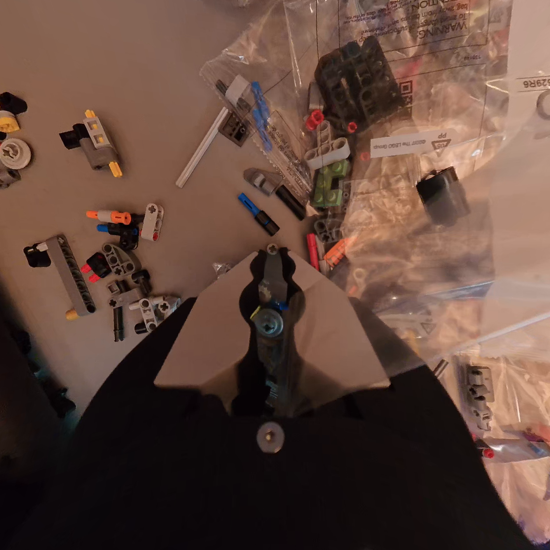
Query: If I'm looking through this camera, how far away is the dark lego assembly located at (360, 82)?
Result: 4.7in
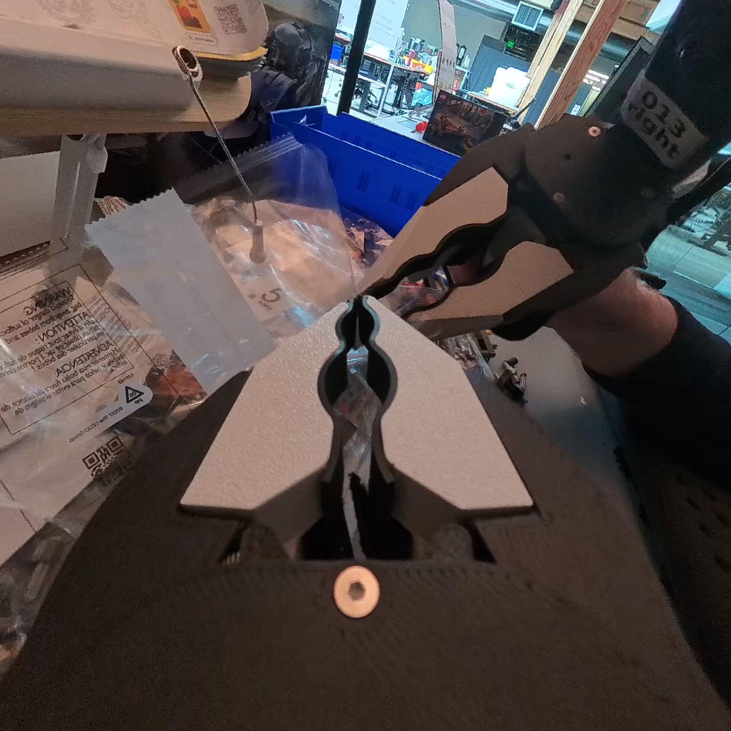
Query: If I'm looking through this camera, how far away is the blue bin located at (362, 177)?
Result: 18.3in
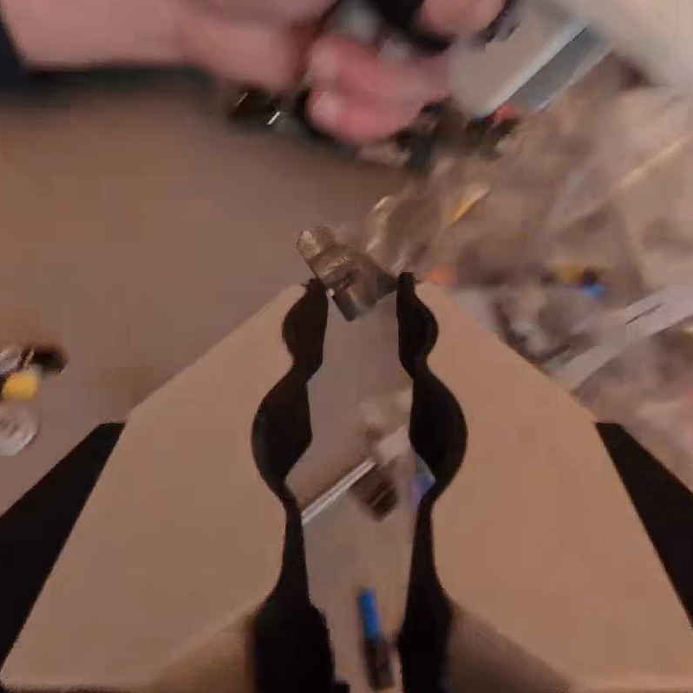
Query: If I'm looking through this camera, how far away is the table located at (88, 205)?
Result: 12.3in
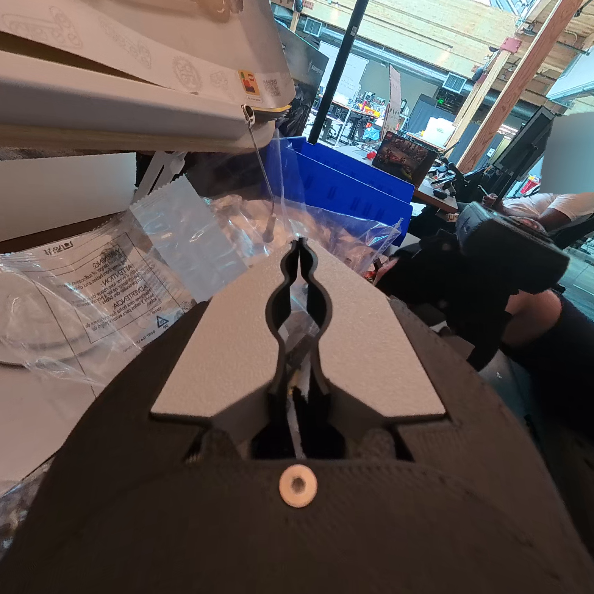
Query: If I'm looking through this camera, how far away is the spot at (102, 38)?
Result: 4.8in
